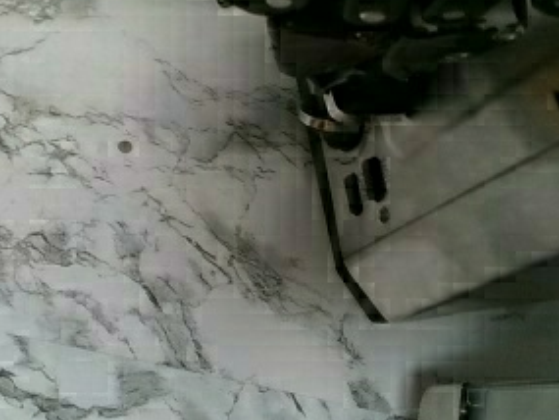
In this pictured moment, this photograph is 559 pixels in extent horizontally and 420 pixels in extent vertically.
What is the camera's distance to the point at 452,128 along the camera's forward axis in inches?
7.20

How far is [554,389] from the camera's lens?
0.190 meters

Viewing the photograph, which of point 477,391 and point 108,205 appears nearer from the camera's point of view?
point 477,391

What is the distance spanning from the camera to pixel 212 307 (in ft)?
0.816

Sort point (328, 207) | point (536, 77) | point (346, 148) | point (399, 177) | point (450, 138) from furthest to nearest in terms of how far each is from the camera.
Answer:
point (328, 207), point (346, 148), point (399, 177), point (450, 138), point (536, 77)

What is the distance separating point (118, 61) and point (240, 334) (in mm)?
133

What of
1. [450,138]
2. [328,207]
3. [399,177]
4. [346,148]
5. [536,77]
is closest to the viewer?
[536,77]

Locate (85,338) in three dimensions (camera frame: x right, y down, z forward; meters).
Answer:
(-0.074, 0.049, 0.227)

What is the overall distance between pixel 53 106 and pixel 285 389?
153 millimetres

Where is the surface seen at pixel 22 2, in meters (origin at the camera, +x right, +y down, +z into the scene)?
(-0.115, -0.093, 0.264)

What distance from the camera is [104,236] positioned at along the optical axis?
0.796ft

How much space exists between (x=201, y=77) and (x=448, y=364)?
172 millimetres

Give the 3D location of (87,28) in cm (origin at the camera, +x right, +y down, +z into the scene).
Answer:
(-8.8, -8.3, 27.0)

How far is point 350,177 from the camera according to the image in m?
0.236

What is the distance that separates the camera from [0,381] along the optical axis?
212 mm

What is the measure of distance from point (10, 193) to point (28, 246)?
0.076ft

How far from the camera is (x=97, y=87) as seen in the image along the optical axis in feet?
0.861

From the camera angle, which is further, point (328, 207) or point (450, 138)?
point (328, 207)

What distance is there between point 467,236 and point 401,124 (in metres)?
0.044

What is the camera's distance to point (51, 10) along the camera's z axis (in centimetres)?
26.7

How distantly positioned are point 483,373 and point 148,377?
0.498 ft

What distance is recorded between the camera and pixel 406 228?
0.678 feet

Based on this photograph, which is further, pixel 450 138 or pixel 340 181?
pixel 340 181
